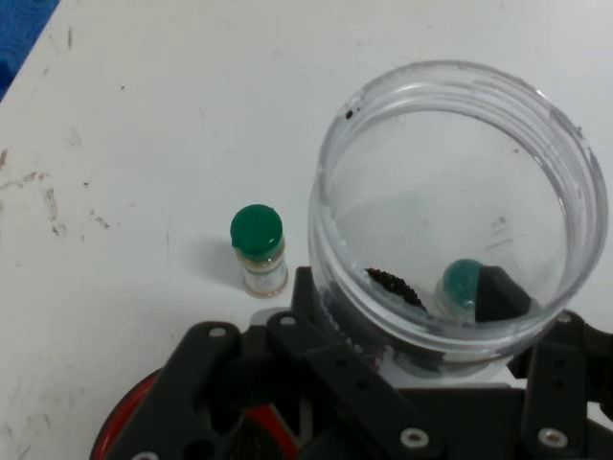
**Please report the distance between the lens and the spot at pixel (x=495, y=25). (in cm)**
61

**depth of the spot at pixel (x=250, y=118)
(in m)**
0.57

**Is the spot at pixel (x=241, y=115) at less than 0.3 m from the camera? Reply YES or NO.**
NO

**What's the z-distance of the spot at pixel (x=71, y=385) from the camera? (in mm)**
457

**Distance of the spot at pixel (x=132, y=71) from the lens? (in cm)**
59

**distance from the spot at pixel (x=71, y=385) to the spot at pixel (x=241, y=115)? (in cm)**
29

